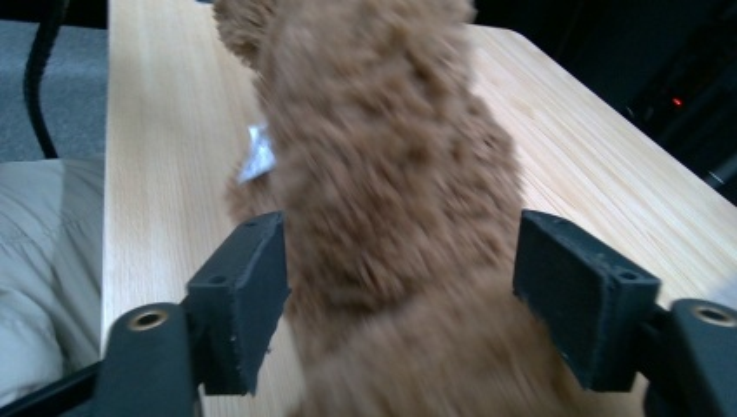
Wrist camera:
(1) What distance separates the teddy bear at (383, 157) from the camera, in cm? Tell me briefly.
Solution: About 13.5 cm.
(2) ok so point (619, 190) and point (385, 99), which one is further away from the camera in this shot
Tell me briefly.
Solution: It's point (619, 190).
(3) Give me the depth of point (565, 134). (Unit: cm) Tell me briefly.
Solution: Maybe 43.5 cm.
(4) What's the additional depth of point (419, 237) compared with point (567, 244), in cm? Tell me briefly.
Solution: Around 5.6 cm deeper.
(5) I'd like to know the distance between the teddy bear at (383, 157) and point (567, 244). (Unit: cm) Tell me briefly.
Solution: I'd say 7.2 cm.
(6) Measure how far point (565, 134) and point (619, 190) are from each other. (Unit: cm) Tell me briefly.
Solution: 9.0 cm
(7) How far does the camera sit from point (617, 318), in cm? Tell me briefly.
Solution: It's roughly 6.6 cm from the lens.
